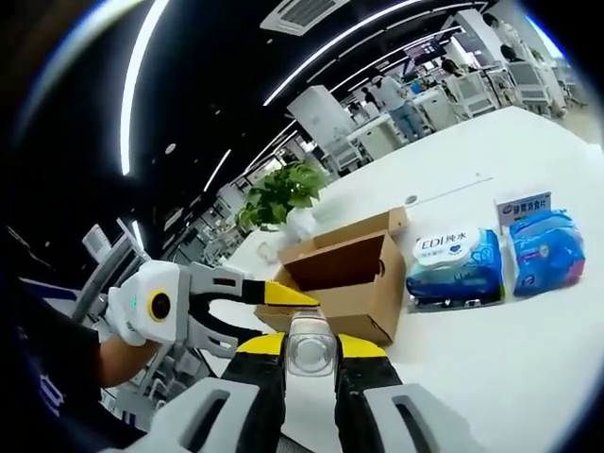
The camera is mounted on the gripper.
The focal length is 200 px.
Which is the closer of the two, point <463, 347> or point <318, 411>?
point <463, 347>
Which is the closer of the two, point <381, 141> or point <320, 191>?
point <320, 191>
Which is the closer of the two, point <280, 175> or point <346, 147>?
point <280, 175>
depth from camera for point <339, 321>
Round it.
around 26 cm
